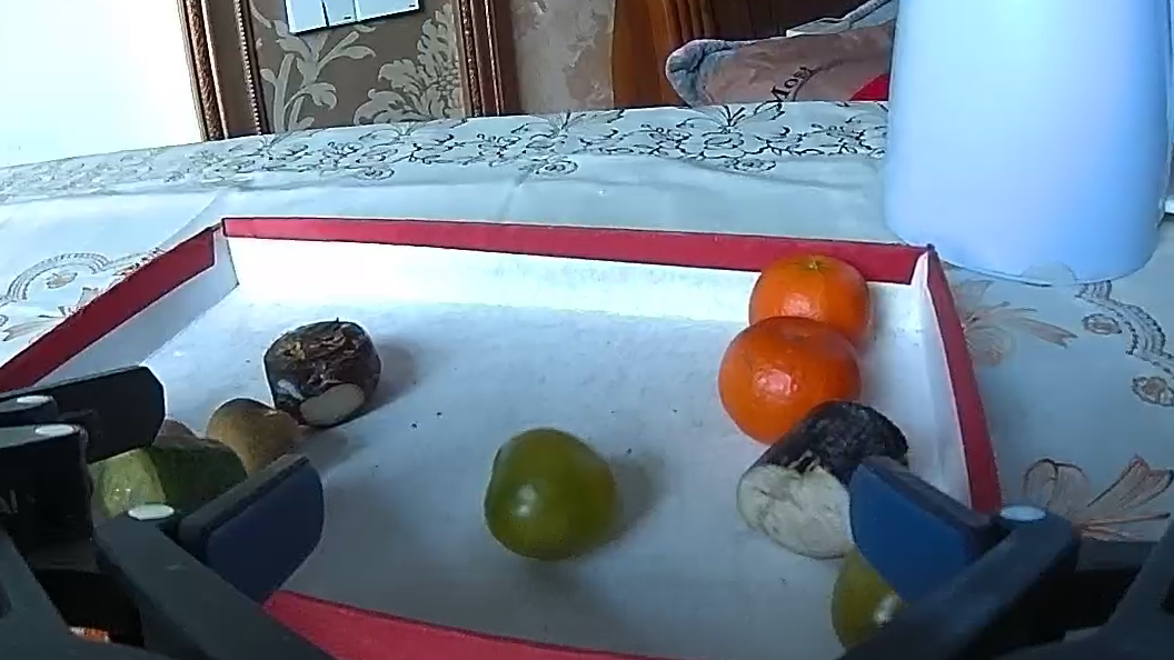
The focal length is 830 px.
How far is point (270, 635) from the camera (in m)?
0.064
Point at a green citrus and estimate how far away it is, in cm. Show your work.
Pixel: (549, 492)
Opposite edges: (485, 495), (618, 495)
Apparent size = 618 - 485 = 133 px
Real size ~ 3.3 cm
Distance = focal length * real size / apparent size = 830 * 3.3 / 133 = 20.6 cm
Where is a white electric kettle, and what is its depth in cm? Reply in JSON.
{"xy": [1034, 27], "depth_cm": 30.7}
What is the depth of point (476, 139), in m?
0.595
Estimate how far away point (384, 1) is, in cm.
99.3
